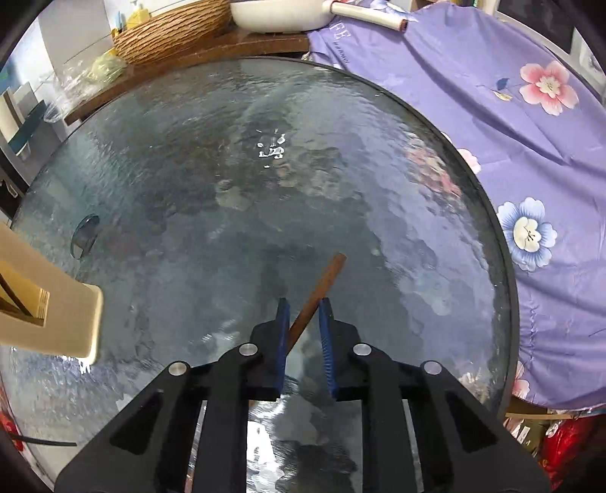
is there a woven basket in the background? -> yes, there's one near the top left.
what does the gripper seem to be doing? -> it seems to be picking up or placing a thin brown stick.
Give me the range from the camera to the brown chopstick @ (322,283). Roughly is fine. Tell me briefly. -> 13 cm.
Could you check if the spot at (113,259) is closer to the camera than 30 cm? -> Yes.
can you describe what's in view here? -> a dark two-fingered gripper reaches over a round, shiny glass-like tabletop. a purple cloth with flowers hangs on the right, and a woven basket and a white pan-like item sit on a wooden surface at the back. there's also a beige object poking in from the left.
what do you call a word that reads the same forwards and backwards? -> a palindrome
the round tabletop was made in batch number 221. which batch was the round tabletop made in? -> batch 221
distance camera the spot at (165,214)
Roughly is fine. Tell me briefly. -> About 16 cm.
